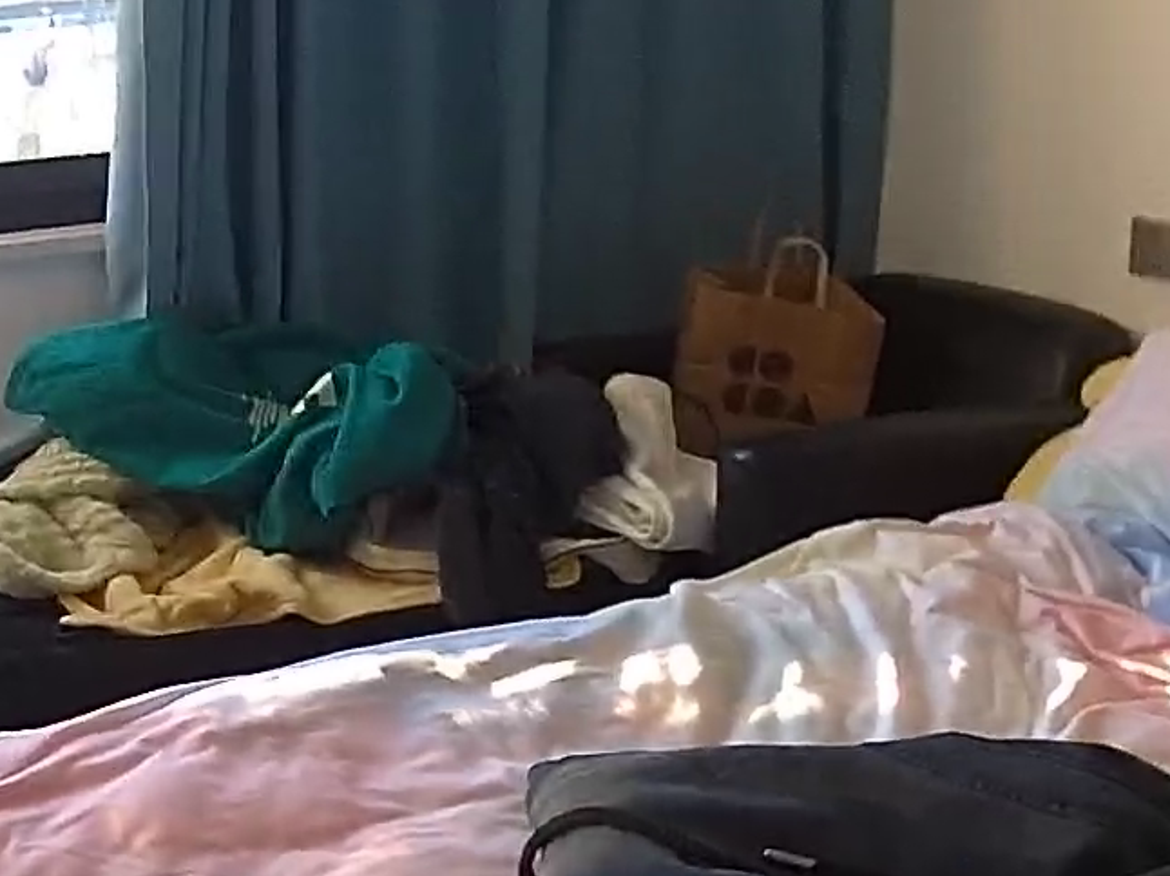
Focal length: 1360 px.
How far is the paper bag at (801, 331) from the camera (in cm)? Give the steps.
Actual size ≈ 30.7 cm
Opposite edges: (674, 360), (879, 314)
Size in pixels = √((879 - 674)² + (360 - 314)²) = 210 px
Distance = focal length · actual size / size in pixels = 1360 · 30.7 / 210 = 198.8 cm
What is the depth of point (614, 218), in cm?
201.7
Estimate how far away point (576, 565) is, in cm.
156.3
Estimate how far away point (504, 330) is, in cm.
196.8
